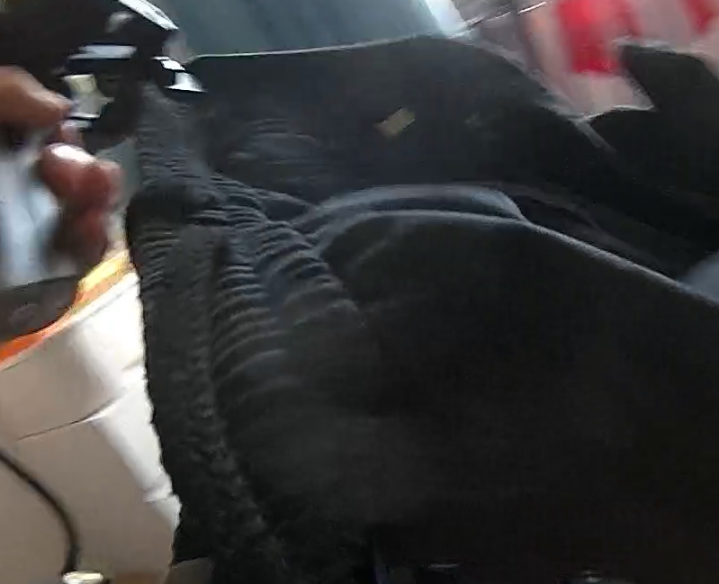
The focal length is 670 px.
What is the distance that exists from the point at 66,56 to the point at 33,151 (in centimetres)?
6.0

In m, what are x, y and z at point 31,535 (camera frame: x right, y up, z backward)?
(-0.752, -0.540, -1.336)

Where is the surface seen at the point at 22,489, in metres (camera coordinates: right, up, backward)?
(-0.770, -0.435, -1.356)

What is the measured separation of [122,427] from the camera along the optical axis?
1173mm

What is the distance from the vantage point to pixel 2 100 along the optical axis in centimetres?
21.6

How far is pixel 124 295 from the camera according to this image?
1.245m

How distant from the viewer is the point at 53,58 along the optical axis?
0.263 m

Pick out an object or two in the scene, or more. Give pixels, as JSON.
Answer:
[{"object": "ribbed elastic waistband", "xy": [244, 334]}]

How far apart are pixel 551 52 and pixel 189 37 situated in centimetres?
128.9

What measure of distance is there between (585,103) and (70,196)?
4.386 feet

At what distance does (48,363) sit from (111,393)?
136 mm

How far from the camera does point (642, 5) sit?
117.1 centimetres

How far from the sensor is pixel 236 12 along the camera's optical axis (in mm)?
2025

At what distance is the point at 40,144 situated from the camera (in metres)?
0.240

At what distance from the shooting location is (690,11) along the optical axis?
126.1cm
